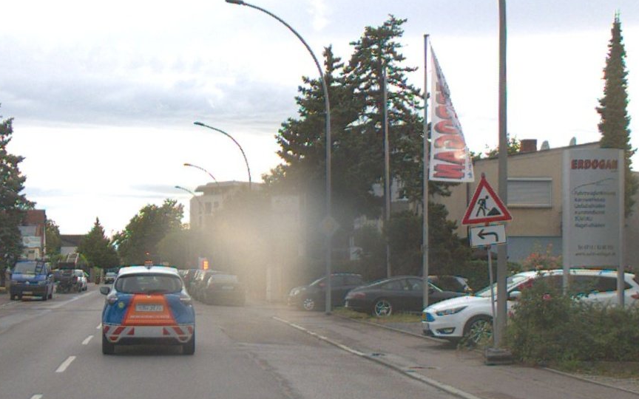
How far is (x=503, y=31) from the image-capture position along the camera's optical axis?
2105cm

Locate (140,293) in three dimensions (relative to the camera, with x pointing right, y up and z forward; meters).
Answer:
(-3.15, -1.57, 20.75)

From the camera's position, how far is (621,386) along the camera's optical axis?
15582mm

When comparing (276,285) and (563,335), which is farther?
(276,285)

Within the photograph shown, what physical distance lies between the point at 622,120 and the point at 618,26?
4.01 meters

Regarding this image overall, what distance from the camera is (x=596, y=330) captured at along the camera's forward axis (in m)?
19.2

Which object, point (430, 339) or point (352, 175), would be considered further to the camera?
point (352, 175)

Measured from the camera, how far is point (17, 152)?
237 feet

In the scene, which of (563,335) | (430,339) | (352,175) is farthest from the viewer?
(352,175)

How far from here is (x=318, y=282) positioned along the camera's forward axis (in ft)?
159

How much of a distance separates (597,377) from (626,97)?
126 feet

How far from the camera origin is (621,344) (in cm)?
1919

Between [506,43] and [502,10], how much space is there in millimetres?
557

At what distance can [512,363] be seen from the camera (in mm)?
19034

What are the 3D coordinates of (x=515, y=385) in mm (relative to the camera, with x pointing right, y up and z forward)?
(2563, -2345, 16040)

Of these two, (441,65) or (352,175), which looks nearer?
(441,65)

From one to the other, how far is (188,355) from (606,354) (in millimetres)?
6974

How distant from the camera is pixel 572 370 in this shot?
17.7 meters

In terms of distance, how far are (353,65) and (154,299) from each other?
35.4m

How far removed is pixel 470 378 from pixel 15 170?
5957 cm

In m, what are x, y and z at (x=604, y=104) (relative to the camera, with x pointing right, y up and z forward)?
(12.31, 3.90, 53.83)

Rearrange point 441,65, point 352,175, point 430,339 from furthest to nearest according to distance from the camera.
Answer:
point 352,175 > point 441,65 > point 430,339

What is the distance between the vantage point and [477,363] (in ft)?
64.0
